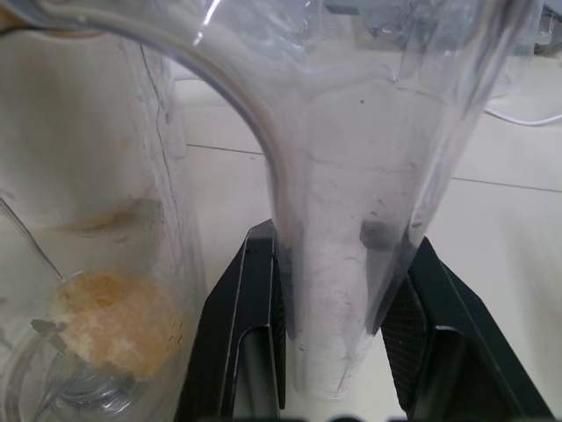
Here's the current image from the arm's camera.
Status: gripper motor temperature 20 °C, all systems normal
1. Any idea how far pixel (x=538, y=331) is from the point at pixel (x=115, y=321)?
20.2 centimetres.
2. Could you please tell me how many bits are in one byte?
Eight bits
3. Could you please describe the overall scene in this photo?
A clear, transparent plastic object that narrows towards the bottom is between two dark gripper fingers, above a white surface. To the left is a clear container with a rounded, yellowish-tan item near its bottom. Some other items and a pale cable are visible in the background at the upper right.
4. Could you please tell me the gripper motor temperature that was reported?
20 °C
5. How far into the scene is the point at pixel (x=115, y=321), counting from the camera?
12.2 centimetres.
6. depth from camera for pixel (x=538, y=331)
17.8 centimetres.
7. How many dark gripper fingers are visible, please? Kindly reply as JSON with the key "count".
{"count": 2}
